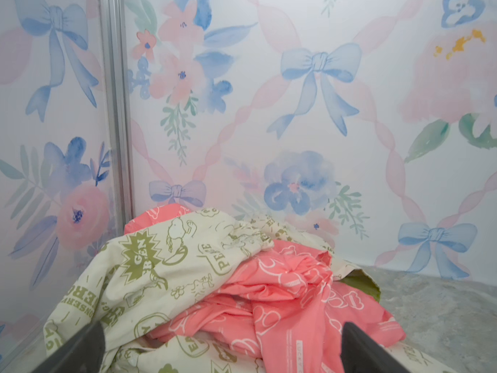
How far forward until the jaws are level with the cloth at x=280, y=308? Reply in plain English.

About 5 in.

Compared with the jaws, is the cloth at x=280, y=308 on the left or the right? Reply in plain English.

It's right for the cloth at x=280, y=308.

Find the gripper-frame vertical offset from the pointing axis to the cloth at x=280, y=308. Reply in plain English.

Move the gripper 5 in down.

